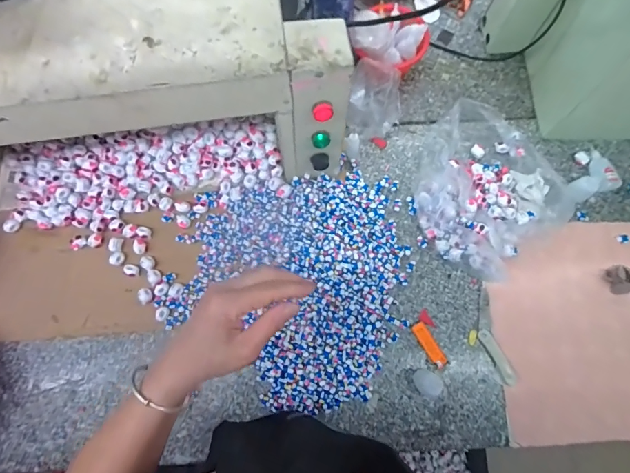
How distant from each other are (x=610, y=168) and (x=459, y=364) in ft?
1.571

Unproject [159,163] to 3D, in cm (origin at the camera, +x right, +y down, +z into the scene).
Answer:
(-28.0, -13.2, 72.0)

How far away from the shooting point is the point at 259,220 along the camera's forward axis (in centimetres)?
71.6

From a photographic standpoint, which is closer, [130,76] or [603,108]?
[130,76]

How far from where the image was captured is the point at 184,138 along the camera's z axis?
0.724m

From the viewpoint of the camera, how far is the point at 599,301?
2.324 ft

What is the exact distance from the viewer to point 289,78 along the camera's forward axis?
1.640 feet

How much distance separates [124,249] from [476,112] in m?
0.735

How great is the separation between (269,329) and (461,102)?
64.6 cm

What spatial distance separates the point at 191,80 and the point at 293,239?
12.04 inches

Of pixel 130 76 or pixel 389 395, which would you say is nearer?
pixel 130 76

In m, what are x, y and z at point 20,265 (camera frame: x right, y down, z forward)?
(-0.551, 0.055, 0.747)

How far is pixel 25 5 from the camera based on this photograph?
542 mm

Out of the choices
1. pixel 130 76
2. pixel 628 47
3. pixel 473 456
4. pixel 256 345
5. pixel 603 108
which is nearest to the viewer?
pixel 256 345

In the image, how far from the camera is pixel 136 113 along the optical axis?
1.679ft

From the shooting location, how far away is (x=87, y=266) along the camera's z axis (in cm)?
72.9

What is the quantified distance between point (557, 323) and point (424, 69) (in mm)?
567

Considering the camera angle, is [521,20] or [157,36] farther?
[521,20]

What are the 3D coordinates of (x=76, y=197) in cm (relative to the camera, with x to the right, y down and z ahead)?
(-44.0, -7.2, 73.8)

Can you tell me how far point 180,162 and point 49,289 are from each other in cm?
33.3

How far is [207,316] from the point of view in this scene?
325mm

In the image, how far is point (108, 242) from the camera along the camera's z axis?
28.68 inches

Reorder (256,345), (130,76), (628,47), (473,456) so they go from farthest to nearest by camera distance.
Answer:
(473,456)
(628,47)
(130,76)
(256,345)
